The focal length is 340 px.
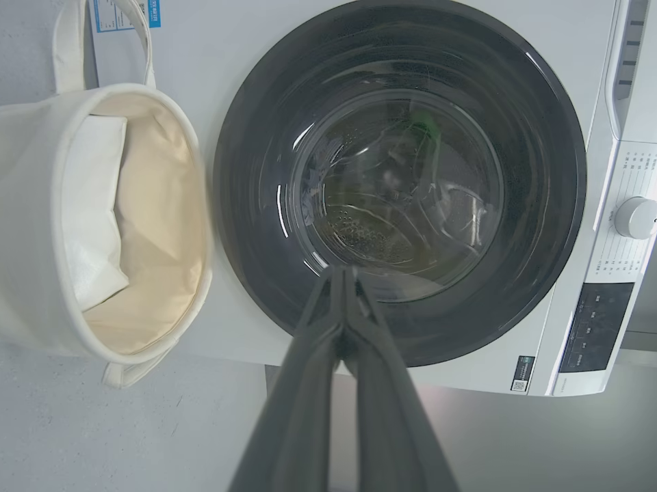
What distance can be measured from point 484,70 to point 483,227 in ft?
0.646

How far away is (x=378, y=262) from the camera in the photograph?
0.505 m

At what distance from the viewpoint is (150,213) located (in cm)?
42.8

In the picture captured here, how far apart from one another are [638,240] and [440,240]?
0.275 metres

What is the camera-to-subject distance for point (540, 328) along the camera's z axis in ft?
1.630

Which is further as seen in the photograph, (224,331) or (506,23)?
(224,331)

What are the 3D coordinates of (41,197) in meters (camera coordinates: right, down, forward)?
(-0.222, -0.038, 0.267)

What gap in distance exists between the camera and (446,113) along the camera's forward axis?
0.429 metres

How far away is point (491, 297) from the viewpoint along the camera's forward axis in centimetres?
44.7

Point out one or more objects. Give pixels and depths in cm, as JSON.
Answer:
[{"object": "round knob", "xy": [636, 217], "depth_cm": 41.0}]

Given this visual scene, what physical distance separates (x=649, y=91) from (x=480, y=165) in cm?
22.6

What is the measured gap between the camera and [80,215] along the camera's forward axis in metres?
0.364

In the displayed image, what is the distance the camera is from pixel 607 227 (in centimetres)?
44.1

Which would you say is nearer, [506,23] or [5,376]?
[506,23]

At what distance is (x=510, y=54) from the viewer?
0.360 meters

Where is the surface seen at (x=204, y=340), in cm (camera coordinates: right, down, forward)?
(-21.5, 16.5, 60.5)

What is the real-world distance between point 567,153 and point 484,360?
12.91 inches

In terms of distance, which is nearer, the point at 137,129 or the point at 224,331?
the point at 137,129
